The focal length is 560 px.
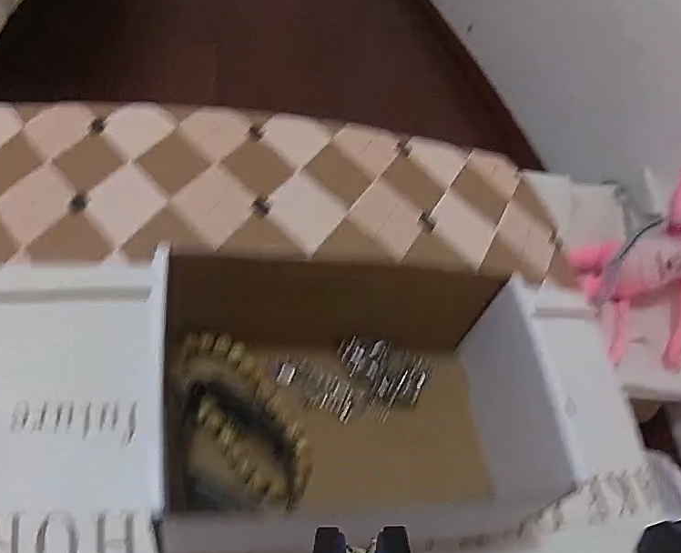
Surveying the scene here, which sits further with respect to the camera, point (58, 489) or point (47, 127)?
point (47, 127)

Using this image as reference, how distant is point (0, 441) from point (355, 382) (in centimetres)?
18.8

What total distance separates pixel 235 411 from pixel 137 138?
0.779 ft

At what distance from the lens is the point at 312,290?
0.892 feet

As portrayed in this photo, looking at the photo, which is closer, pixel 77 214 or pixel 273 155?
pixel 77 214

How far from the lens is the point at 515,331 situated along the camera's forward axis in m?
0.274

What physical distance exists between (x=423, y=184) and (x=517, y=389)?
0.697ft

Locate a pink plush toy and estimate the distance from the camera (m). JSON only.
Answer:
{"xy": [662, 260], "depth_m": 0.779}

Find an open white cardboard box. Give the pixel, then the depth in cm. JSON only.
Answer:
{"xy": [553, 402], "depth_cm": 23.9}

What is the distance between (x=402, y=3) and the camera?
197.1cm

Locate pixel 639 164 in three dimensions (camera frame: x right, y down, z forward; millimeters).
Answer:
(568, -244, 964)

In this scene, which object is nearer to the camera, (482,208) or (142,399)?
(142,399)

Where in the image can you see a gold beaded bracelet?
(252, 416)

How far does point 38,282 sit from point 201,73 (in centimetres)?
113.1

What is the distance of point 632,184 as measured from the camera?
0.941 metres

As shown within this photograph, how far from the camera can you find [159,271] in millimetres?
225

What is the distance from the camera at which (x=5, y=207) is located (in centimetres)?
31.6

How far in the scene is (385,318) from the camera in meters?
0.298

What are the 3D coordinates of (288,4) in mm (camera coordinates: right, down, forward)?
(-172, -910, 1687)

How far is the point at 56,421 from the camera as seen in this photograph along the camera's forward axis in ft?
0.787
